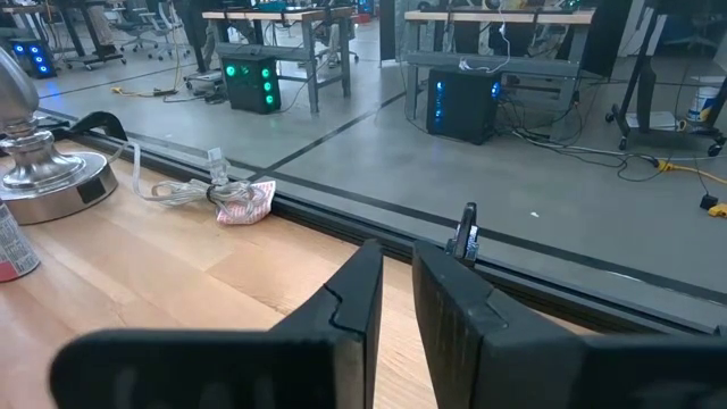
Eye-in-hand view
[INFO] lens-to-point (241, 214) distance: 1.3 ft
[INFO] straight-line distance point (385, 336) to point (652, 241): 5.6 ft
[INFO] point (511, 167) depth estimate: 6.9 ft
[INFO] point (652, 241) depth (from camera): 5.0 ft
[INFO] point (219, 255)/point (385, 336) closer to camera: point (385, 336)
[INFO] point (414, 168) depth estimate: 7.0 ft
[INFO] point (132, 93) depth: 11.5 ft
